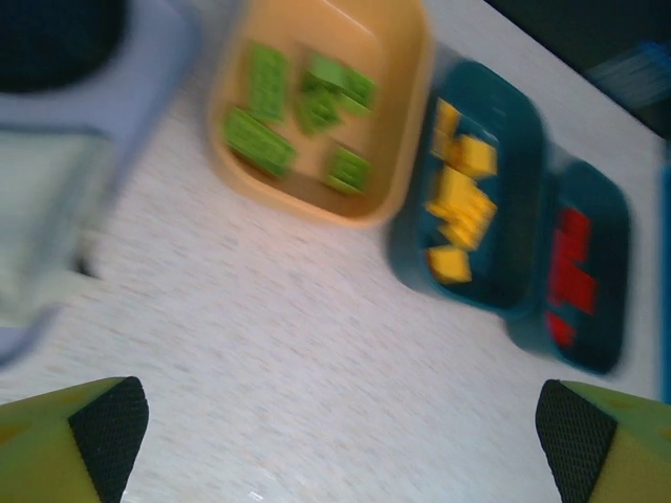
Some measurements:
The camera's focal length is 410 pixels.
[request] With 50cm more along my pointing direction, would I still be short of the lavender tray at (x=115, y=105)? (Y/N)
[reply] N.
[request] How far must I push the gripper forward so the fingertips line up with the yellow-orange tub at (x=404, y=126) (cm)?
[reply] About 31.2cm.
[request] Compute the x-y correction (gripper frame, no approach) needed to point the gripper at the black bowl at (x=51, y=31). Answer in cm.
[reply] Left 20.1cm and up 8.1cm.
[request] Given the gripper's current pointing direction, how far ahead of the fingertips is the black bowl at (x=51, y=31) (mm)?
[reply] About 245mm.
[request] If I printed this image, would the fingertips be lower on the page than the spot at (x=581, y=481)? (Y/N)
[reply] N.
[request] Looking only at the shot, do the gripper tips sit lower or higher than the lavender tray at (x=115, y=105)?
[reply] Lower.
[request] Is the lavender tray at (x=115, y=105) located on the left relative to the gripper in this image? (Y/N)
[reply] Y.
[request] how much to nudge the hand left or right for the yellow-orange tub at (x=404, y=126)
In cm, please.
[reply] Right 5.5cm.
